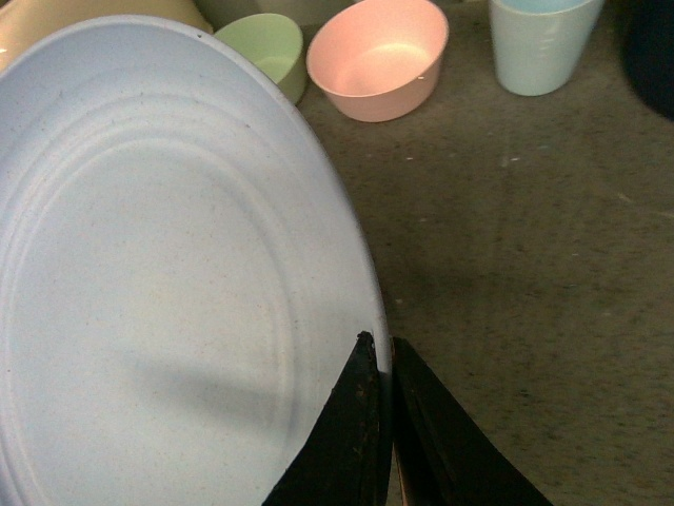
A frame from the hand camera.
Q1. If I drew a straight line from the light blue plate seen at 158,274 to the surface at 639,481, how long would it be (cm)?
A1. 25.1 cm

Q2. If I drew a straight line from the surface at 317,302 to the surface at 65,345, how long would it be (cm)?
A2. 10.8 cm

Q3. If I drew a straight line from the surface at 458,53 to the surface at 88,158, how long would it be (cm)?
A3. 33.2 cm

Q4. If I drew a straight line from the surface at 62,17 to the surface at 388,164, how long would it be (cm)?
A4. 26.6 cm

